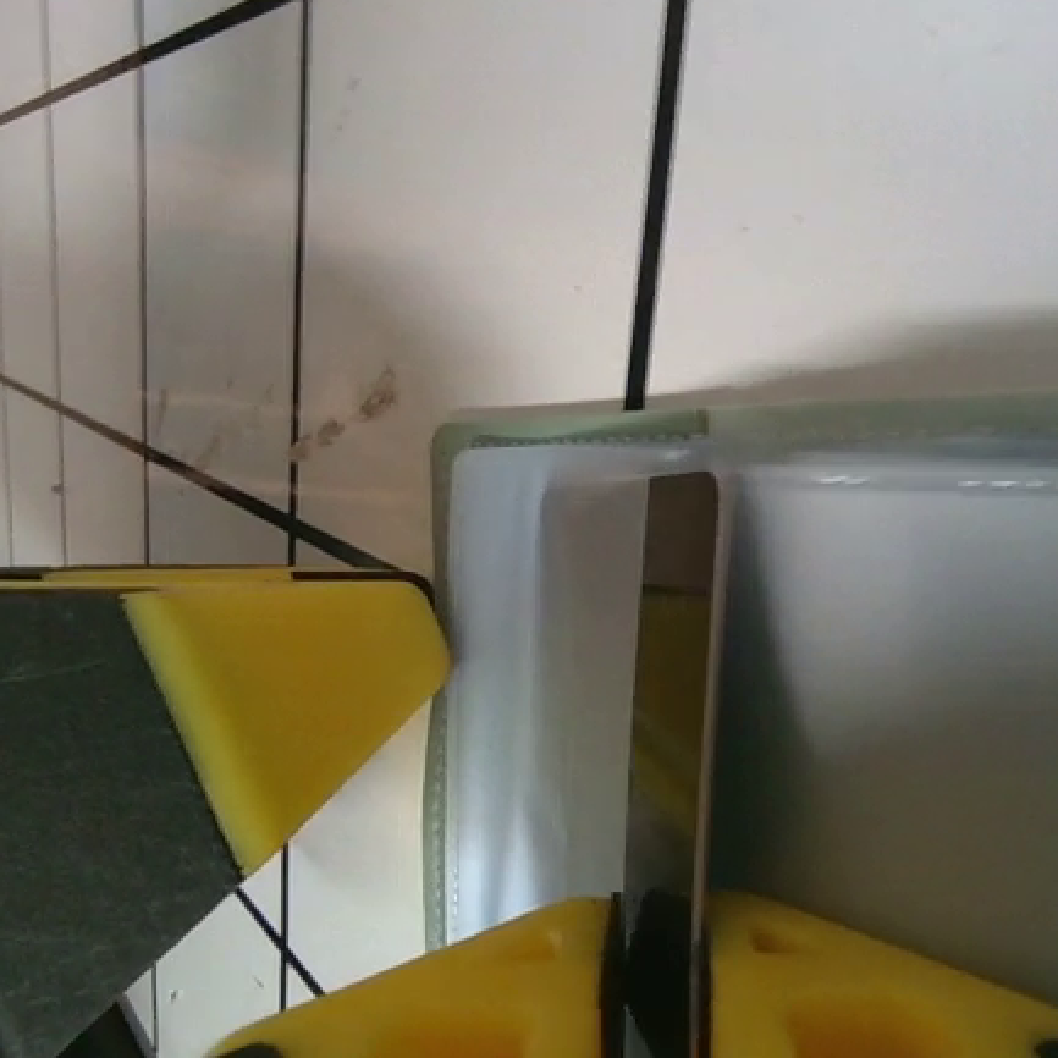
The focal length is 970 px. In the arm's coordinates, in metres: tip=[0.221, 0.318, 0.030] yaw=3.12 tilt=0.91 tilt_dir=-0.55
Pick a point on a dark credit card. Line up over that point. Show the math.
Dark credit card: at (668, 700)
Spot straight below the gripper: (655, 945)
Offset right in the picture ~ -0.008 m
Offset up in the picture ~ 0.022 m
Picture right, in the arm's axes = (cos(yaw), sin(yaw)) = (cos(3.12), sin(3.12)) = (-1.000, 0.022)
Picture up, in the arm's axes = (-sin(yaw), cos(yaw)) = (-0.022, -1.000)
Move = offset right * picture right + offset up * picture up = -0.008 * (-1.000, 0.022) + 0.022 * (-0.022, -1.000) = (0.008, -0.022) m
New position = tip + move = (0.221, 0.318) + (0.008, -0.022) = (0.229, 0.296) m
Distance to move = sqrt(0.008**2 + (-0.022)**2) = 0.023 m
Lined up already (within 0.02 m)? 0.023 >= 0.02, so no
